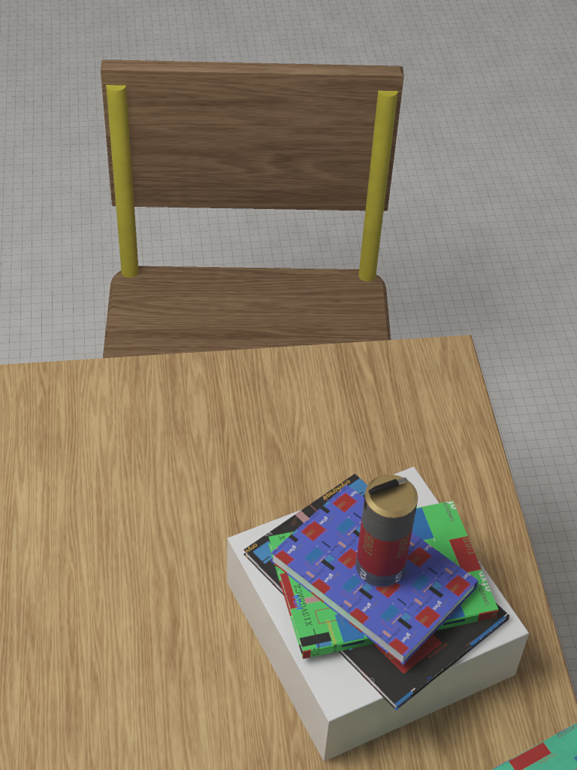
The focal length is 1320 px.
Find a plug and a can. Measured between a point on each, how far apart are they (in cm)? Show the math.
Plug: at (387, 486), depth ≈ 131.4 cm
Can: at (385, 532), depth ≈ 132.5 cm
Offset in the image plane ≈ 4.7 cm
Depth offset = 132.5 - 131.4 = 1.1 cm
Straight-line distance = √(offset in the image plane² + depth offset²) = √(4.7² + 1.1²) = 4.8 cm
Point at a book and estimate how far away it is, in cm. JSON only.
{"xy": [361, 602], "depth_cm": 139.0}
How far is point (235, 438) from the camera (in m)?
1.701
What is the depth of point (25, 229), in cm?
284.6
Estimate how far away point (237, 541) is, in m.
1.486
